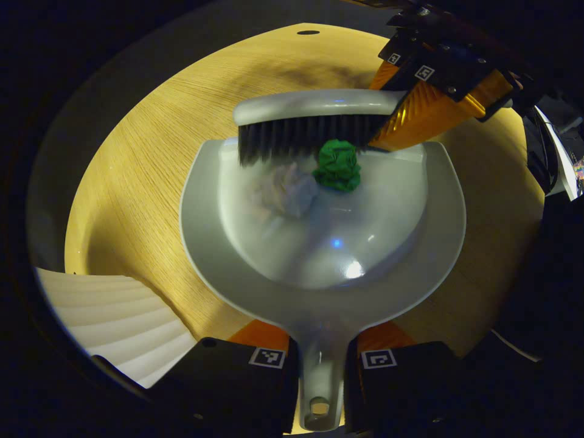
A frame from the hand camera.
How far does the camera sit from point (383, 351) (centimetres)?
6.0 cm
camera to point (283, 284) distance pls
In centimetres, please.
14.6 cm
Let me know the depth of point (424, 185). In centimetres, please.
13.9 cm
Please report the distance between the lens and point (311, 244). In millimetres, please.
148 mm
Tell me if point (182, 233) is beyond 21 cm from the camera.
no
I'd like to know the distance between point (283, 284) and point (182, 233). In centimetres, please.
8.7 cm
